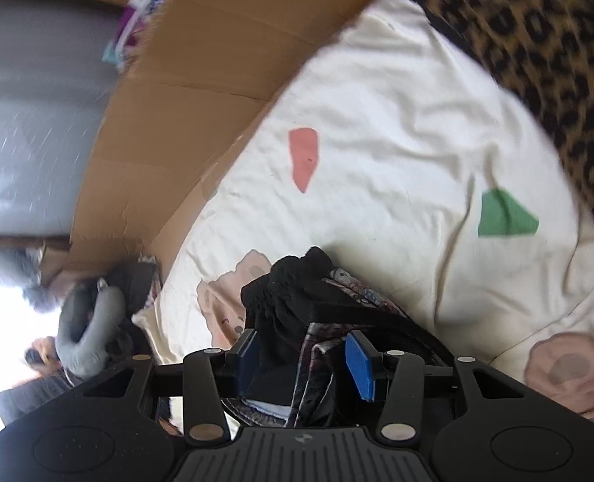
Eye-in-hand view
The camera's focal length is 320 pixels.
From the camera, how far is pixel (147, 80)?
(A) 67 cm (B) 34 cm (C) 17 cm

B

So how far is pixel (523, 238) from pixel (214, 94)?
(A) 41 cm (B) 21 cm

A

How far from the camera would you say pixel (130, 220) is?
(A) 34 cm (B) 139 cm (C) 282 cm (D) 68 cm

D

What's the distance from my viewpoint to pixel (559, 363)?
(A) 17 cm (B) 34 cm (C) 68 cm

A

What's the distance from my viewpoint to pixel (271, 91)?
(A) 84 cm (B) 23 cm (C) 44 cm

C

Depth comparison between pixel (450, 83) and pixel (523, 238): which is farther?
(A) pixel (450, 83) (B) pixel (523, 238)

A

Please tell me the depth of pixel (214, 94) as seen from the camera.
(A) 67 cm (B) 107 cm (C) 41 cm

C

